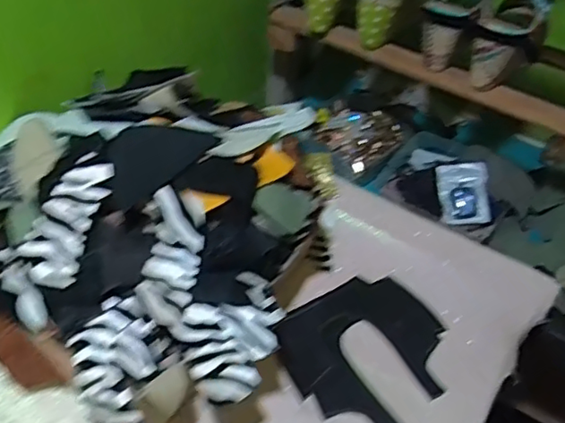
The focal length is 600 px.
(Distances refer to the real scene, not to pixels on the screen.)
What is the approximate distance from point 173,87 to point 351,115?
470 mm

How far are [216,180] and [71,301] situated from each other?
0.576ft

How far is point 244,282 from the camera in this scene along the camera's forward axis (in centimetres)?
57.5

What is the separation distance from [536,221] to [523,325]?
0.980 ft

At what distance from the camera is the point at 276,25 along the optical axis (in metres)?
0.96

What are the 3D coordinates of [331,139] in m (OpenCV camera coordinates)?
(0.082, -0.119, 1.028)

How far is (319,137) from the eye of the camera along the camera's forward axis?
101.9 centimetres

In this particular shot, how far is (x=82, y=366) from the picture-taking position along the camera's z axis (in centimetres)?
52.7

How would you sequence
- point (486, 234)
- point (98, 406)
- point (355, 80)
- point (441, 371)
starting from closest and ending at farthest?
point (98, 406) < point (441, 371) < point (486, 234) < point (355, 80)

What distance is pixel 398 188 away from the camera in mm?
980

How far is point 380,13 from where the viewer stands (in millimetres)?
846

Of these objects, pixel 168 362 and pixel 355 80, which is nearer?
pixel 168 362

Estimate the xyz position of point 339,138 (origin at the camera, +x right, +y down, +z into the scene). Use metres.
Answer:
(0.095, -0.122, 1.027)

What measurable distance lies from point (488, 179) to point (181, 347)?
0.62m

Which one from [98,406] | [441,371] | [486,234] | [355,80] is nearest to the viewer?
[98,406]

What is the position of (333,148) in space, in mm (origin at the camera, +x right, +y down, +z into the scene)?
(85, -105, 1025)

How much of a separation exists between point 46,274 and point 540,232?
752 millimetres

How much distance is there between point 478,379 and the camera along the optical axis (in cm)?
66.6

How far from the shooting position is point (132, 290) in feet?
1.77

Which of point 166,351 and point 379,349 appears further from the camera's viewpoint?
point 379,349

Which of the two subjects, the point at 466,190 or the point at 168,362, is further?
the point at 466,190

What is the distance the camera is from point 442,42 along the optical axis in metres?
0.83

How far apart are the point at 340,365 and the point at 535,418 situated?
2.507ft
